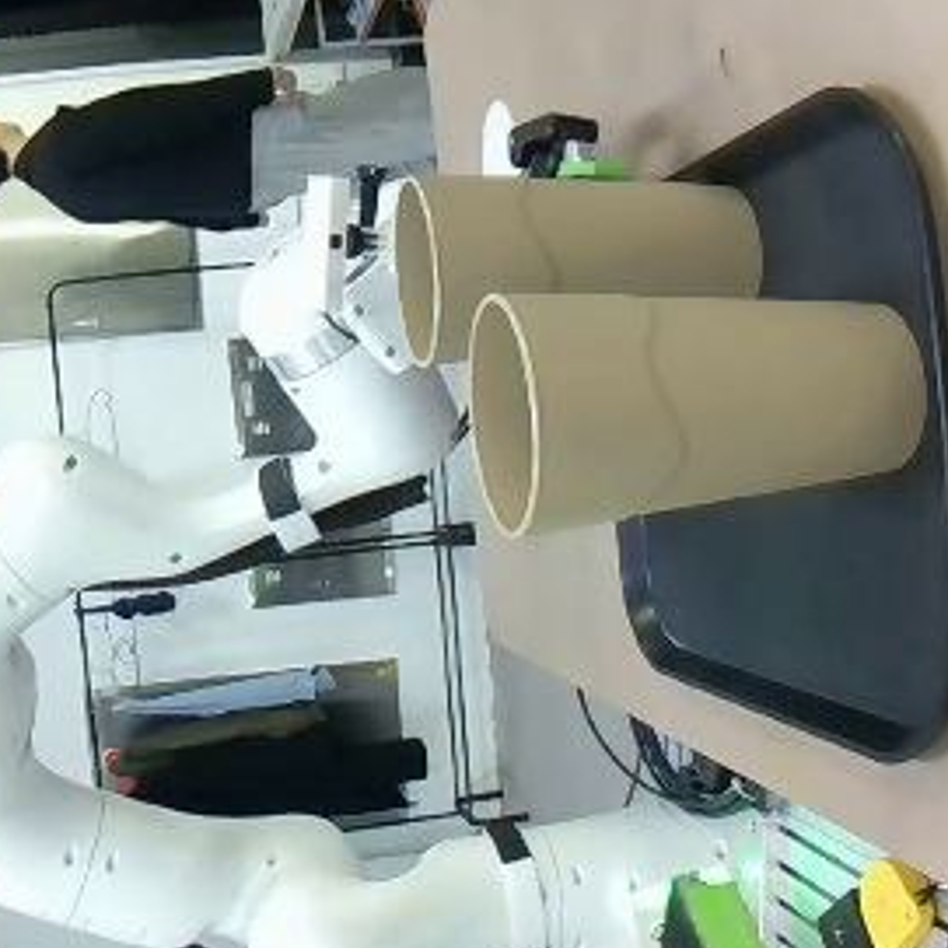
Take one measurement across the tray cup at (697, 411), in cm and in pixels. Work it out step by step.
Actual size: about 7.2 cm
Opposite edges: (697, 299), (697, 505)
Size in pixels = 505 - 299 = 206 px
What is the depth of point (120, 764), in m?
3.989
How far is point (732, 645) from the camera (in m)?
0.622
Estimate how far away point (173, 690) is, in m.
4.280
